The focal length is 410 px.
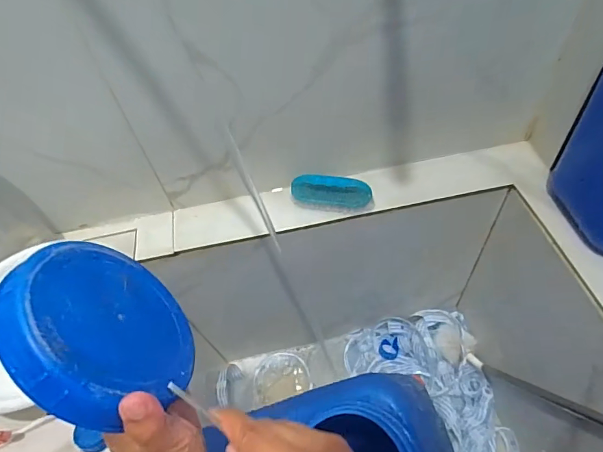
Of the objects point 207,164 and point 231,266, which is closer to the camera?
point 207,164

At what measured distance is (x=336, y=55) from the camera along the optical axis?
20.62 inches

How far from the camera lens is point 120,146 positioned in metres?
0.60

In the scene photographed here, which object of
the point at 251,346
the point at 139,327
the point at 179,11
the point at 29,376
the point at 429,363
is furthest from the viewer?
the point at 251,346

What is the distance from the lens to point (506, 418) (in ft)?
2.54

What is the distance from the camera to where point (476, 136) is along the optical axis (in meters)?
0.63

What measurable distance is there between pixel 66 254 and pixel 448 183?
53.4 centimetres

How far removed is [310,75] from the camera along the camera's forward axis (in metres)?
0.54

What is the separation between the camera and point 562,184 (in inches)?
22.36

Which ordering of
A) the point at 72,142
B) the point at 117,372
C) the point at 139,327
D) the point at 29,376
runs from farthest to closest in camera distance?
the point at 72,142
the point at 139,327
the point at 117,372
the point at 29,376

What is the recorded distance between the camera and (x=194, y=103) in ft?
1.79

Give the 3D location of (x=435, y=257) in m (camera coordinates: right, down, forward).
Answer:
(0.288, 0.067, 0.876)

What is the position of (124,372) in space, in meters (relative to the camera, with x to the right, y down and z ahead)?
(-0.098, 0.082, 0.233)

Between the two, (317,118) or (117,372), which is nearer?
(117,372)

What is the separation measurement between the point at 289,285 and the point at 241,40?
564mm

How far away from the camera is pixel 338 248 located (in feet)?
3.07

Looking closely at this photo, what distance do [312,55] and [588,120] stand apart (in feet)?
1.17

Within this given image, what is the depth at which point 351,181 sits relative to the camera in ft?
2.04

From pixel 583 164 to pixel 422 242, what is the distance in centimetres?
39.8

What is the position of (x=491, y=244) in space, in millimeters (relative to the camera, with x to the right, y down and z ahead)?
(409, 39, 871)

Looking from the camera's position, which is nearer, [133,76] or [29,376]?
[29,376]

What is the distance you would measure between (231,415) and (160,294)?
103 millimetres

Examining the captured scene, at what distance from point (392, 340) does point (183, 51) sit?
0.69m
